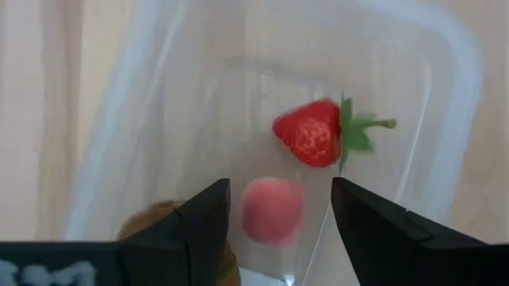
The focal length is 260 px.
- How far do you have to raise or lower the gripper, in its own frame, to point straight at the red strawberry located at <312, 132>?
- up 0.021 m
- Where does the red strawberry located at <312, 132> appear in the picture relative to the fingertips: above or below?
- above
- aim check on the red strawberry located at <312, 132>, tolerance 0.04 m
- yes
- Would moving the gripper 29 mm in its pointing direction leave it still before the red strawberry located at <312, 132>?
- no
